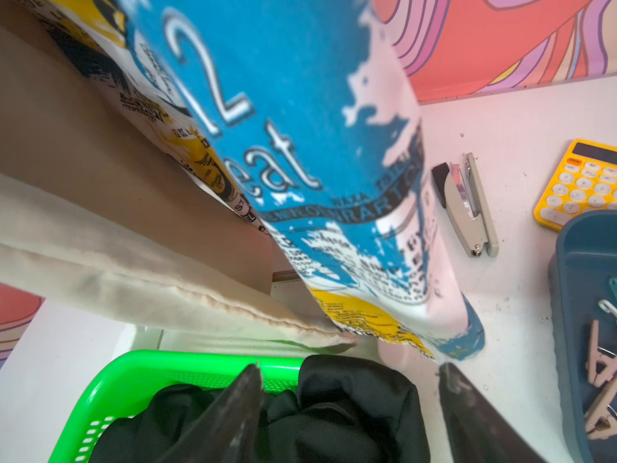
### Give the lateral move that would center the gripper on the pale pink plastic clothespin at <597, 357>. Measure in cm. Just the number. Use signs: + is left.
-24.5

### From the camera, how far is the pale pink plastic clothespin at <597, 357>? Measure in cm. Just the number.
25.4

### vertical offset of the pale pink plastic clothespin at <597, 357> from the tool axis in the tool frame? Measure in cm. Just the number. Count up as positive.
-13.0

